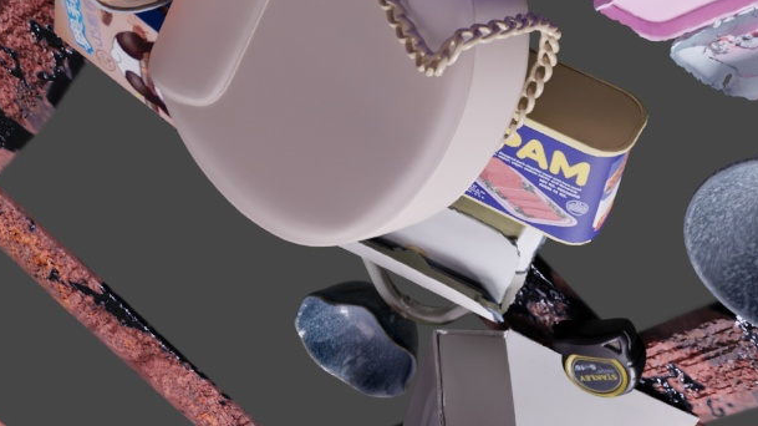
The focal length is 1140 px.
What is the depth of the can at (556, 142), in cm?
70.5
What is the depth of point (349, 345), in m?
0.888
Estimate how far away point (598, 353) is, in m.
0.804
